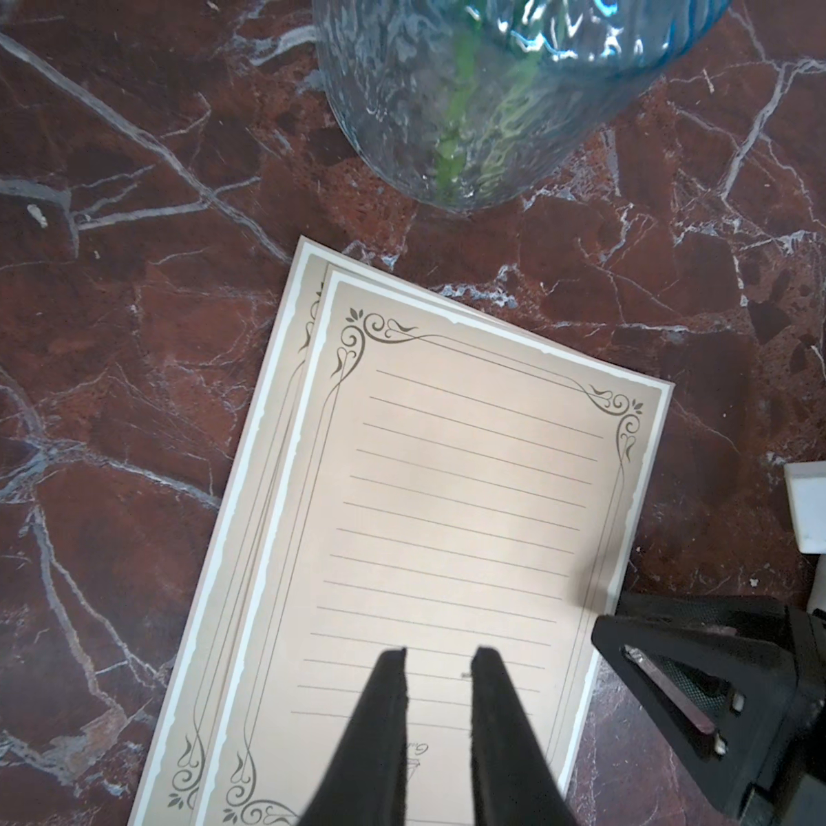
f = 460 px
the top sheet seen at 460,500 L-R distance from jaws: Right 1.0 centimetres.
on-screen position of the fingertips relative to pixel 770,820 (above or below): Above.
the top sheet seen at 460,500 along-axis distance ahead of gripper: 12.3 centimetres.
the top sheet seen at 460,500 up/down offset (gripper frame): Down 5.3 centimetres.
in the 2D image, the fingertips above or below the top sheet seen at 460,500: Below.
